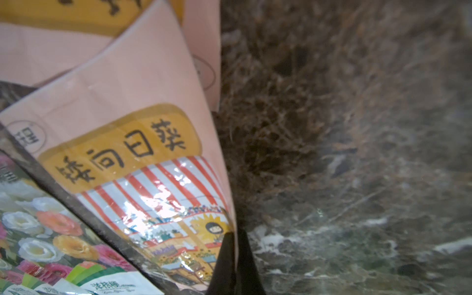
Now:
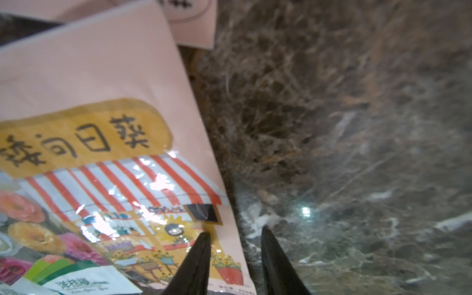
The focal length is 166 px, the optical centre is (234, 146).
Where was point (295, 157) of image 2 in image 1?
[294, 190]
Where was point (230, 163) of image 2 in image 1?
[236, 193]
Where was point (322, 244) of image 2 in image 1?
[325, 260]
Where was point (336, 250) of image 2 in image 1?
[339, 266]
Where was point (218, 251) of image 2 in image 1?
hidden
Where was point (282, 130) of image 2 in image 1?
[280, 169]
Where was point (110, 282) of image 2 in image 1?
[136, 285]
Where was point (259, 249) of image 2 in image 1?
[266, 263]
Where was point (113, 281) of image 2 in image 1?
[139, 284]
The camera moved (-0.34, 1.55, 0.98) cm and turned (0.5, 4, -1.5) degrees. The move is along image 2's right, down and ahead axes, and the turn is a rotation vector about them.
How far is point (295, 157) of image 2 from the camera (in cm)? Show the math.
Match in image 1: (294, 190)
Lens distortion: small
With the camera's turn undone = (294, 190) rotated by (-0.5, -4, 1.5) degrees = (280, 192)
Shift in y = 192 - 157 = 35 px
Pixels from centre = 192 - 146 = 46 px
Depth = (focal length · move down - pixels from centre · move ahead) / shift = (166 · 1.55 - 46 · 0.98) / 35 = (257.3 - 45.08) / 35 = 212.22 / 35 = 6.1 cm
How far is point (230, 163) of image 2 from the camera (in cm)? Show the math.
Match in image 1: (236, 193)
Lens distortion: small
With the camera's turn undone = (236, 193) rotated by (-0.5, -4, 1.5) degrees = (223, 195)
Shift in y = 195 - 163 = 32 px
Pixels from centre = 195 - 146 = 49 px
Depth = (focal length · move down - pixels from centre · move ahead) / shift = (166 · 1.55 - 49 · 0.98) / 32 = (257.3 - 48.02) / 32 = 209.28 / 32 = 6.5 cm
